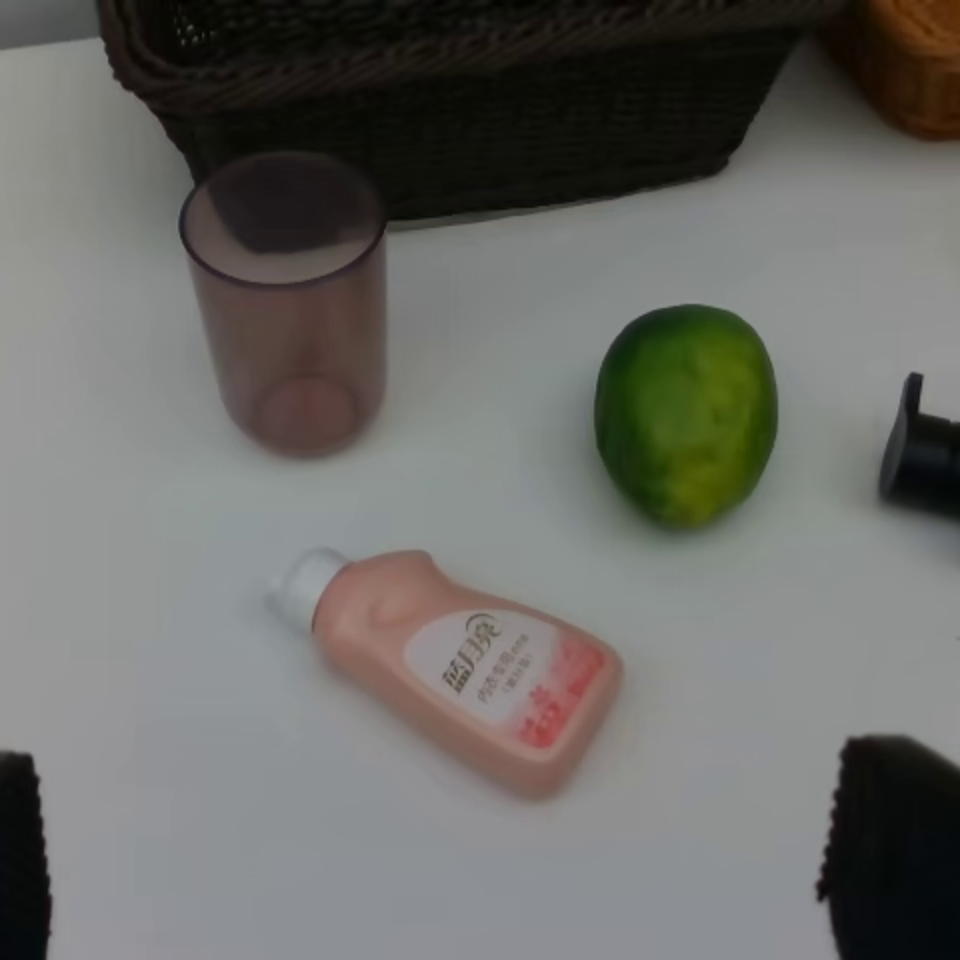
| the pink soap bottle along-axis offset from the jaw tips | 0.219 m |
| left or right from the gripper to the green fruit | right |
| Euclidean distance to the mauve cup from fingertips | 0.336 m |
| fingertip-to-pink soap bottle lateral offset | 0.027 m right |
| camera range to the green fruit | 0.409 m |
